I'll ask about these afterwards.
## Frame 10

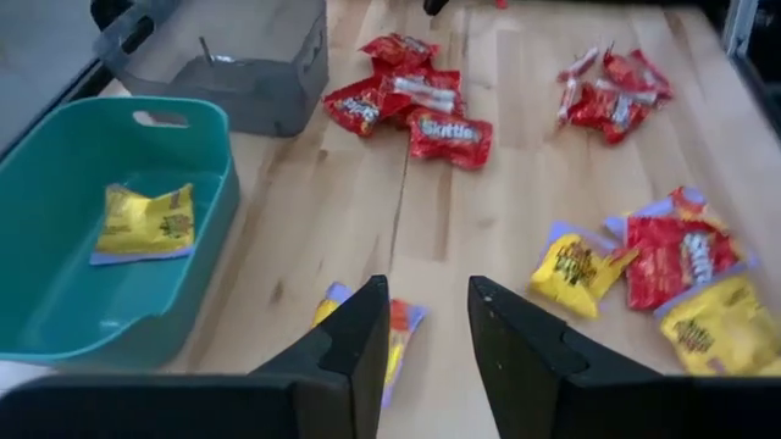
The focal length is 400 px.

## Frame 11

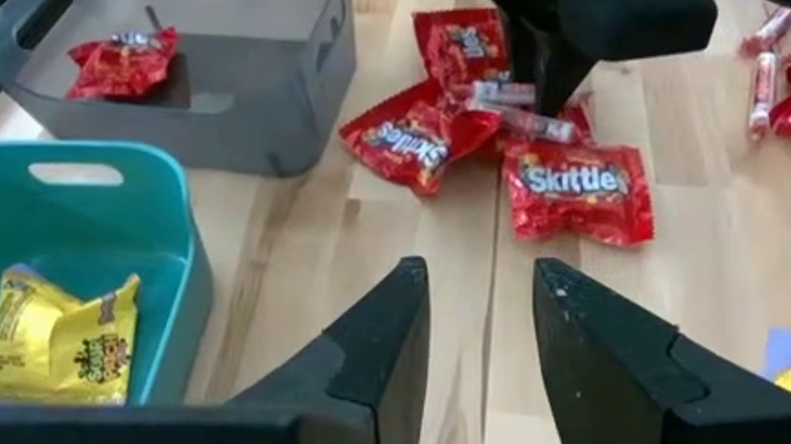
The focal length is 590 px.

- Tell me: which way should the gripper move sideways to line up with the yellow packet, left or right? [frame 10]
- Right
